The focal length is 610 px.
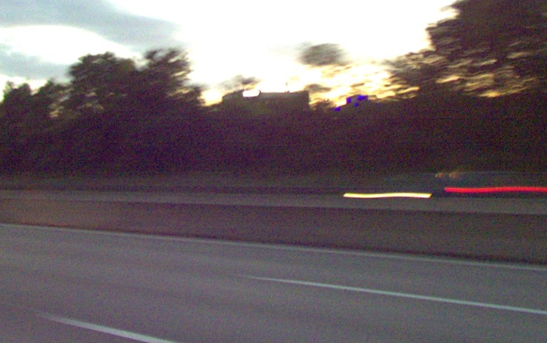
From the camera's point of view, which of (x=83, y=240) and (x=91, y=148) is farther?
(x=91, y=148)

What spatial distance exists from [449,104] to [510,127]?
135 inches

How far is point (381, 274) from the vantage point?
9567 millimetres

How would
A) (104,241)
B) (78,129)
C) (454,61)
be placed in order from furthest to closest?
(78,129)
(454,61)
(104,241)

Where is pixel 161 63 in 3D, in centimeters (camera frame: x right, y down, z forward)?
(-975, -915, 5212)

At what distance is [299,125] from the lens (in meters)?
46.1

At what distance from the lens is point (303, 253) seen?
12.1 meters

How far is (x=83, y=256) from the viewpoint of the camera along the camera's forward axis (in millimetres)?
11312

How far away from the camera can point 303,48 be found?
4313cm

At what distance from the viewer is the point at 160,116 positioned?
163 ft

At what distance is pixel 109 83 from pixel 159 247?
46.2 metres

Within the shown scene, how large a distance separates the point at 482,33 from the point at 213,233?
26110mm

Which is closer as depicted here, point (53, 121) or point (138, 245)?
point (138, 245)

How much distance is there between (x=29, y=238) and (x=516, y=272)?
10906mm

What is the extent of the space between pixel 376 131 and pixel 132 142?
20.9m

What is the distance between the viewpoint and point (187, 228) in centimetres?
1532

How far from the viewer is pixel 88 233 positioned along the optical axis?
16.3 m

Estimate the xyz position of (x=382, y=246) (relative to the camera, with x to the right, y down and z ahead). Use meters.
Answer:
(2.11, 1.44, 12.47)

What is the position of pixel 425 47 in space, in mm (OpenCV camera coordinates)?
(9217, -7464, 39438)

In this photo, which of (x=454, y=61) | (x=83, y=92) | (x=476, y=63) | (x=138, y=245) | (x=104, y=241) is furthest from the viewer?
(x=83, y=92)

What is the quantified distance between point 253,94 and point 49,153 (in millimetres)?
21387

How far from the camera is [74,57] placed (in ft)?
186

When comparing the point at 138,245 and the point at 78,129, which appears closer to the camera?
the point at 138,245
